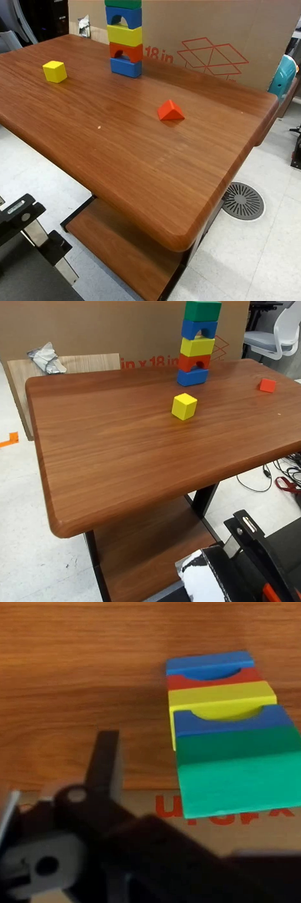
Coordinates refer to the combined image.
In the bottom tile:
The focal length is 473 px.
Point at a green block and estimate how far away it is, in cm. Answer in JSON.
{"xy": [244, 783], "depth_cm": 21.6}
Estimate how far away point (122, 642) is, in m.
0.34
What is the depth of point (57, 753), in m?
0.38
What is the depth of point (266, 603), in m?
0.34
